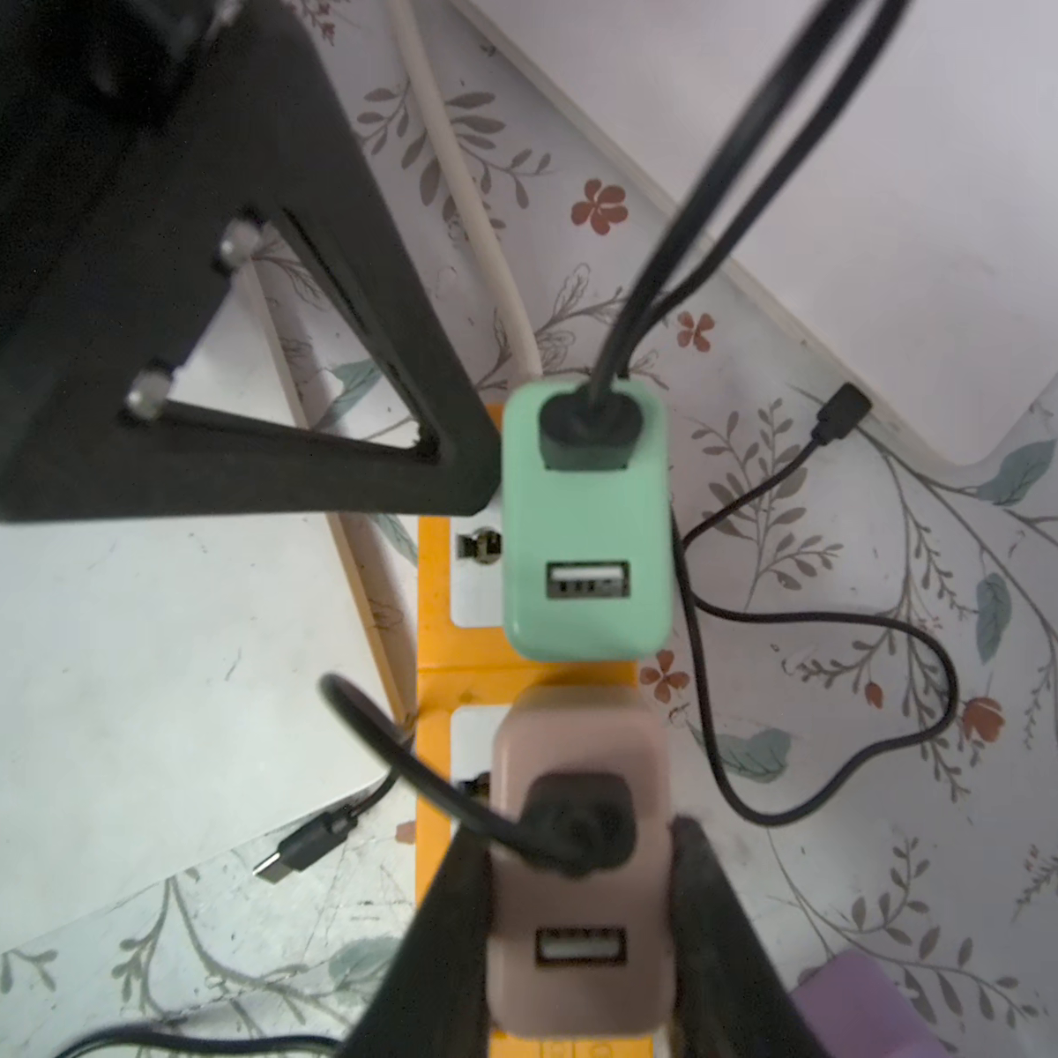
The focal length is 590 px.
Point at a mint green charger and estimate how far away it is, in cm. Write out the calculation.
Pixel: (584, 556)
Edges: (503, 521), (669, 521)
Apparent size = 669 - 503 = 166 px
Physical size ≈ 2.4 cm
Depth = focal length · physical size / apparent size = 590 · 2.4 / 166 = 8.5 cm
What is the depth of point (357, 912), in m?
0.151
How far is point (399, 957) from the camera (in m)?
0.060
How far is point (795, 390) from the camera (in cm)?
17.4
